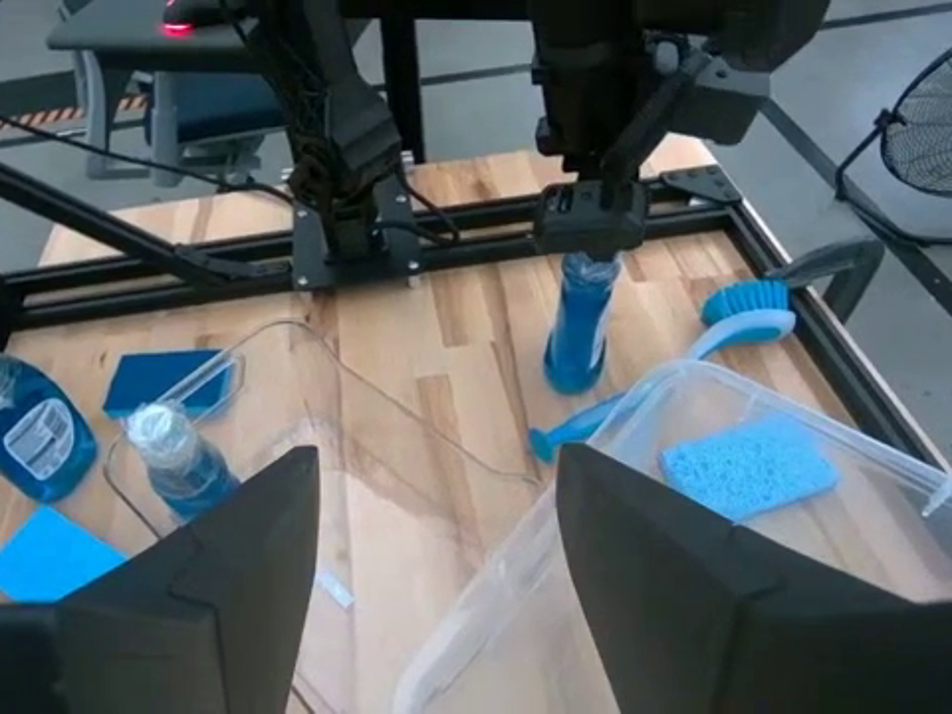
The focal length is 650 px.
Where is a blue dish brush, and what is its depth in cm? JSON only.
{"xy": [760, 294], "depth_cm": 52.9}
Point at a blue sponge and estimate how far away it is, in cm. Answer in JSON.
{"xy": [748, 469], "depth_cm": 45.3}
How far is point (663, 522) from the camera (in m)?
0.075
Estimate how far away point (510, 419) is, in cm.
51.8
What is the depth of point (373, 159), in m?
0.536
